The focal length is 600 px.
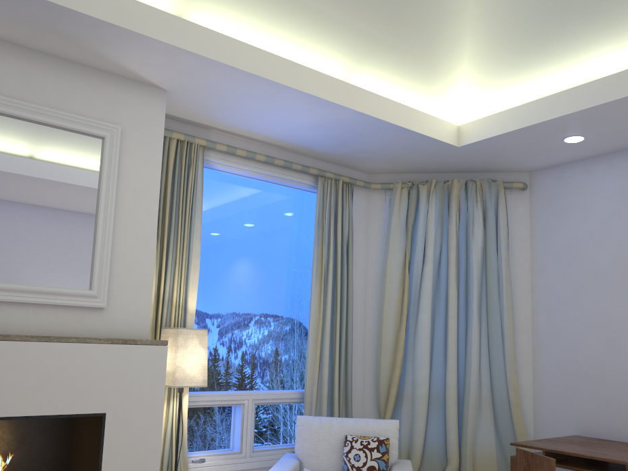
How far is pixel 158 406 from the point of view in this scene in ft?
9.78

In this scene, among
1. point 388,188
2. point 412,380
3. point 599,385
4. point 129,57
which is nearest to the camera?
point 129,57

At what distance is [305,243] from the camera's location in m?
4.41

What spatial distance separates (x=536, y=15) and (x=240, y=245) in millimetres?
2256

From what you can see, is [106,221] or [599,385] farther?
[599,385]

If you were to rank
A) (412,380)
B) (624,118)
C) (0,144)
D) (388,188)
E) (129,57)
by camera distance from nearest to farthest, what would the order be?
1. (0,144)
2. (129,57)
3. (624,118)
4. (412,380)
5. (388,188)

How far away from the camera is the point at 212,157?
12.8ft

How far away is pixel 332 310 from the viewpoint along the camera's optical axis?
4.31 metres

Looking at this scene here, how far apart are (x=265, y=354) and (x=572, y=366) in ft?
6.92

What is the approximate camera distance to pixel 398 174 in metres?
4.75

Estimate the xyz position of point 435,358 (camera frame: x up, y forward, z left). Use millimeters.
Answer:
(-905, 4369, -895)

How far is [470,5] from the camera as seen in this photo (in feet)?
11.5

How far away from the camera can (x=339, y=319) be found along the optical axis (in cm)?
427

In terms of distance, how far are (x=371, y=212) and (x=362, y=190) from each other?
0.19m

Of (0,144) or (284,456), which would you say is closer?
(0,144)

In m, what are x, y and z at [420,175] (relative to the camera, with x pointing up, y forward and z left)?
(0.47, 4.72, -0.83)

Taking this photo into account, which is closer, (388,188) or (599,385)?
(599,385)

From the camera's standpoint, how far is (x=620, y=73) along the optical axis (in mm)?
3277

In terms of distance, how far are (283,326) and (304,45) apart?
1.88 m

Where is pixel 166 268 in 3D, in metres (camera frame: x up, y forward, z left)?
(-0.20, 3.58, 0.88)

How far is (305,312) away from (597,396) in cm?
204

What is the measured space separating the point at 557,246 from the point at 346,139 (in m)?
1.71

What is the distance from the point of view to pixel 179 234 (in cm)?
362
